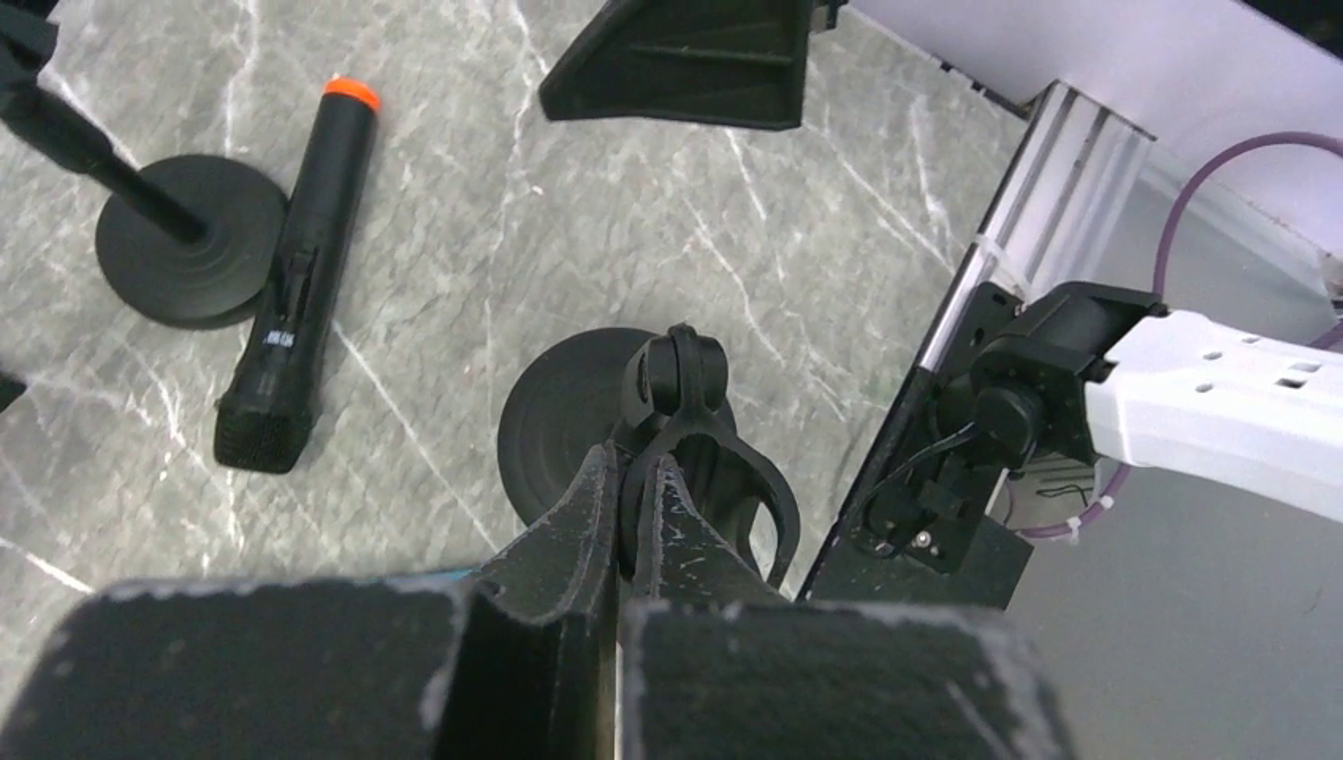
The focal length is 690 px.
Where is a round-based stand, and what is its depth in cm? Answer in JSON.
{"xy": [189, 284], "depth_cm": 39.5}
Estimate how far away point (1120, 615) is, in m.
0.46
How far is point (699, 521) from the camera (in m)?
0.10
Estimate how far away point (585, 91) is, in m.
0.21
